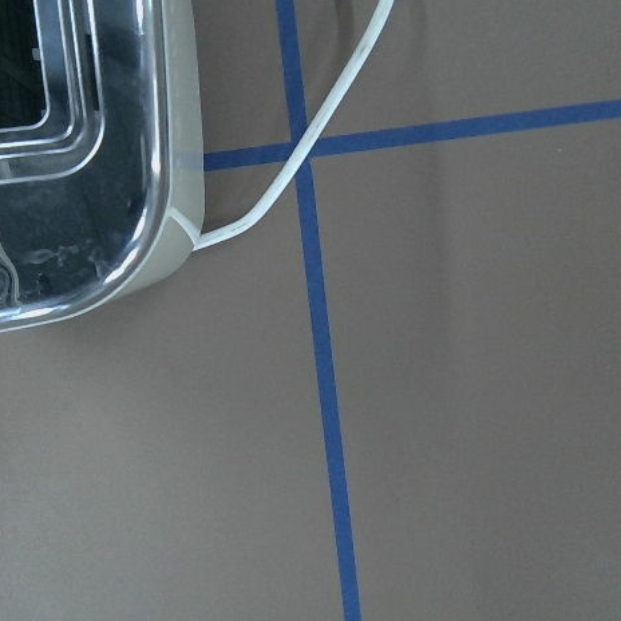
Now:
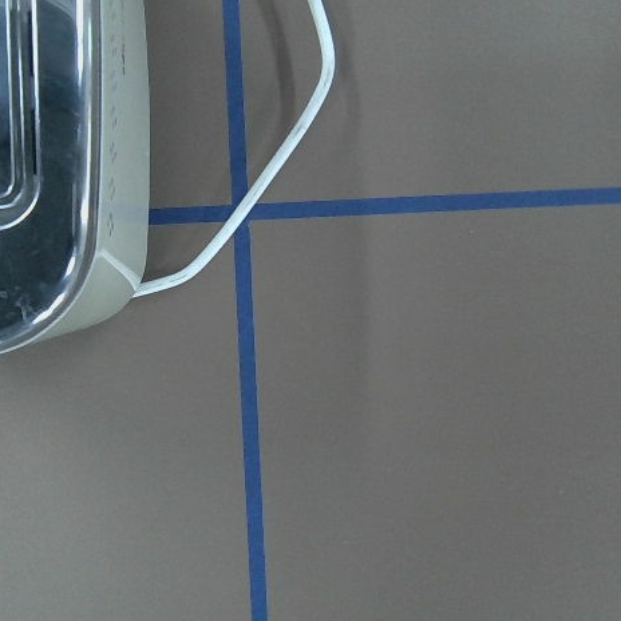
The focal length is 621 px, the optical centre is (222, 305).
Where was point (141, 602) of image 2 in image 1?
[224, 565]
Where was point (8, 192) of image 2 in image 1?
[68, 132]
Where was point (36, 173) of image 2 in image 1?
[98, 107]
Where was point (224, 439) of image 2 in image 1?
[298, 394]
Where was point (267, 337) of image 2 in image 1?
[338, 284]
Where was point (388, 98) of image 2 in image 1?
[458, 7]
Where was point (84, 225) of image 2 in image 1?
[155, 166]
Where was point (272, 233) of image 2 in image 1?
[337, 169]
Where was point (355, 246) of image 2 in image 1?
[429, 177]
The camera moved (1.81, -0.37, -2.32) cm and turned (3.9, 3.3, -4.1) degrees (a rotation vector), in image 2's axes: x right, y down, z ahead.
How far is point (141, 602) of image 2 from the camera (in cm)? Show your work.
Same point in image 1: (224, 565)
Lens distortion: small
With the camera's turn undone = (224, 565) rotated by (-3.9, -3.3, 4.1) degrees = (167, 615)
Parallax in x = 167 − 141 = 26 px
Pixels from centre = 167 − 222 = -55 px
Depth = (focal length × move right − pixels from centre × move ahead) ÷ parallax = (621 × 1.81 − (-55) × (-2.32)) ÷ 26 = (1124.01 − 127.6) ÷ 26 = 996.41 ÷ 26 = 38.3 cm
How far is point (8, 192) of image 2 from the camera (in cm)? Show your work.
Same point in image 1: (68, 132)
Lens distortion: small
With the camera's turn undone = (68, 132) rotated by (-3.9, -3.3, 4.1) degrees = (44, 163)
Parallax in x = 44 − 8 = 36 px
Pixels from centre = 44 − 222 = -178 px
Depth = (focal length × move right − pixels from centre × move ahead) ÷ parallax = (621 × 1.81 − (-178) × (-2.32)) ÷ 36 = (1124.01 − 412.96) ÷ 36 = 711.05 ÷ 36 = 19.8 cm
